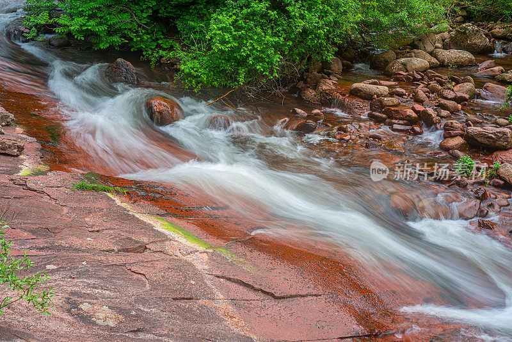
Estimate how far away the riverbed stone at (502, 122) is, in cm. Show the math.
Endpoints: (495, 123), (510, 123)
True size ≈ 34.1 cm
Apparent size = 510 - 495 = 15 px
Focal length ≈ 340 px
Distance from the camera = focal length × true size / apparent size = 340 × 34.1 / 15 = 772.9 cm
